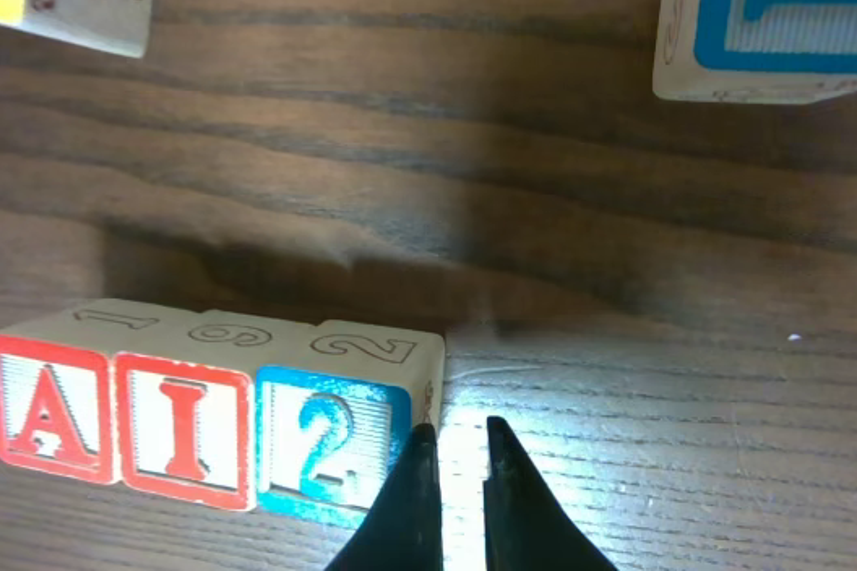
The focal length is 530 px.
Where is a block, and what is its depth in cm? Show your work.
Position in the image: (348, 386)
Edge pixels: (257, 412), (410, 432)
Apparent size = sqrt((410 - 257)**2 + (432 - 412)**2) = 154 px
True size ~ 2.8 cm
Depth = focal length * true size / apparent size = 530 * 2.8 / 154 = 9.6 cm
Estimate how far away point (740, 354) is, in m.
0.108
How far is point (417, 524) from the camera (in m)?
0.063
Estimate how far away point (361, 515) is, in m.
0.095
